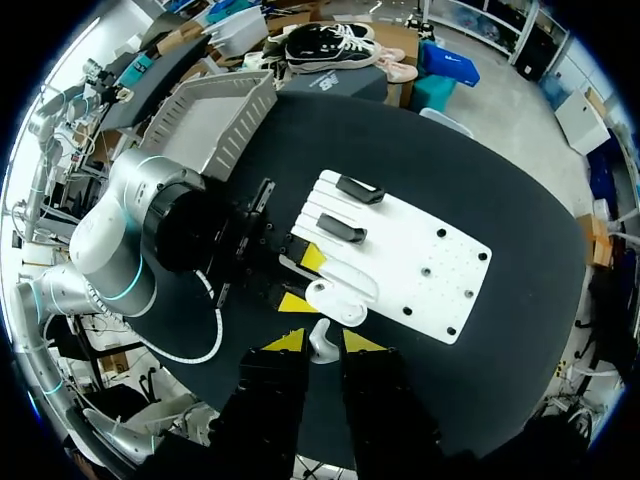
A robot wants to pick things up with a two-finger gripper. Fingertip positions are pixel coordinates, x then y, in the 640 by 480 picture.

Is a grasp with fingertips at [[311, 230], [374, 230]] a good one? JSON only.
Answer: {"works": true}

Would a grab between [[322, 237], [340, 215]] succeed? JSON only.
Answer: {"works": true}

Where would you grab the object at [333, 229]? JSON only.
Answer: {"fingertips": [[311, 229], [374, 234]]}

